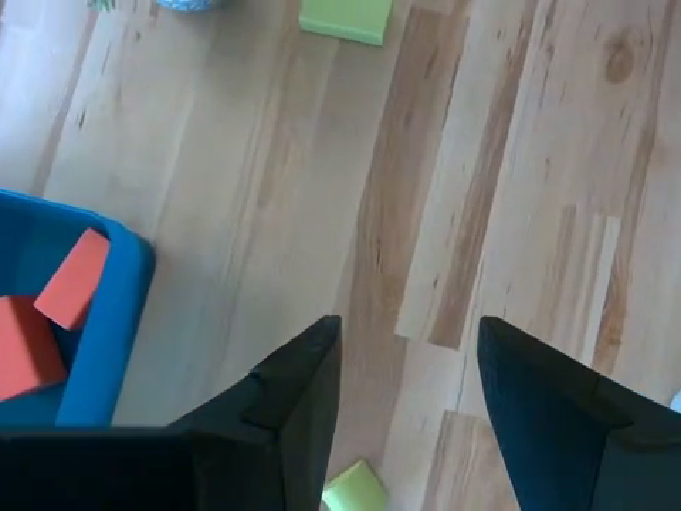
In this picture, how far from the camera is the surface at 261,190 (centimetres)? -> About 32.8 centimetres from the camera.
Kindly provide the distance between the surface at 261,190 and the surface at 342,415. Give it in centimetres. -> I get 16.3 centimetres.
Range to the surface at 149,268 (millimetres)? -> 324 millimetres, roughly.
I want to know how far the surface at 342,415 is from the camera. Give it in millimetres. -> About 307 millimetres from the camera.
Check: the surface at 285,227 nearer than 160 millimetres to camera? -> Nope
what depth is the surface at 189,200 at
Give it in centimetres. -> Close to 33.3 centimetres.
